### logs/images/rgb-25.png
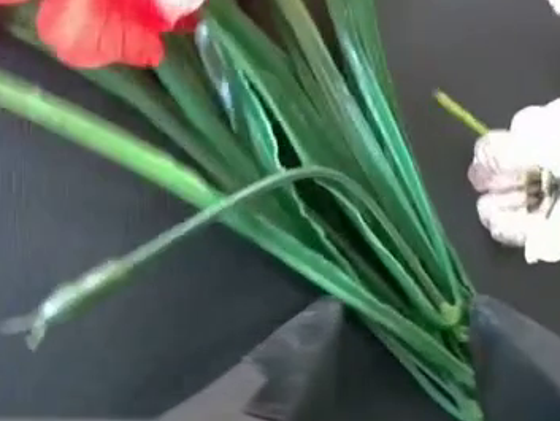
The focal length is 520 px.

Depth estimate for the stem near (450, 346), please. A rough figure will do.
about 10 centimetres
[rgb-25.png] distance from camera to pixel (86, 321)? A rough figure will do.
about 9 centimetres
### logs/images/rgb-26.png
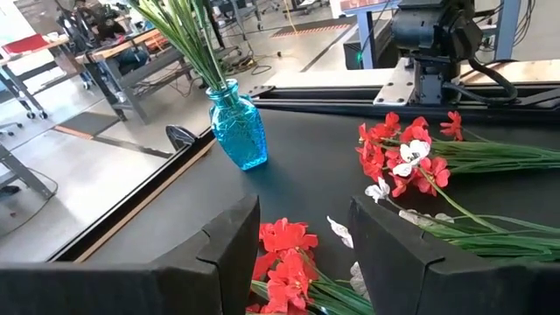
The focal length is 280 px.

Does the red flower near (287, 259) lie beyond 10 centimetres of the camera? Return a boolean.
true
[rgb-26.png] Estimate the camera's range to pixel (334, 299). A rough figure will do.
about 23 centimetres
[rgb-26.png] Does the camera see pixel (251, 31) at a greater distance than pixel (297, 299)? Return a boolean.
true
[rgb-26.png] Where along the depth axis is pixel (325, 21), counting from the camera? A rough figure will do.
about 439 centimetres
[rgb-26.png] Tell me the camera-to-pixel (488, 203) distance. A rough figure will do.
about 27 centimetres
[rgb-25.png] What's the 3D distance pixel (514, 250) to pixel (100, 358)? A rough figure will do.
about 8 centimetres
